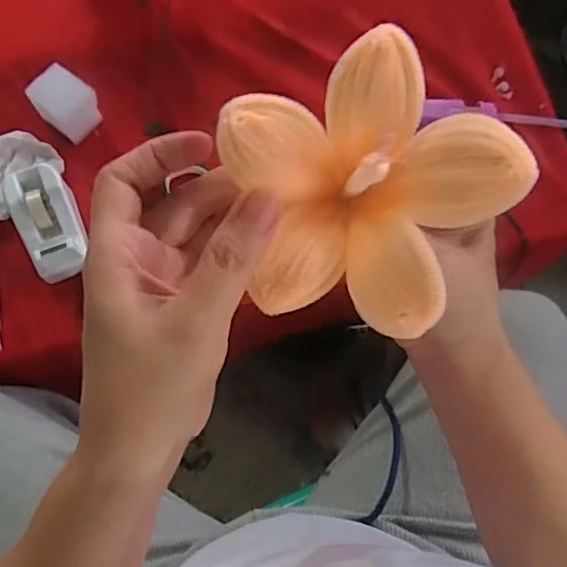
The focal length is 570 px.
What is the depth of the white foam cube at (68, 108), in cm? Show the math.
Endpoints: (36, 76), (96, 128)
Physical size ≈ 7.9 cm
Size in pixels = √((96 - 36)² + (128 - 76)²) = 79 px
Depth = focal length × physical size / size in pixels = 570 × 7.9 / 79 = 57.0 cm
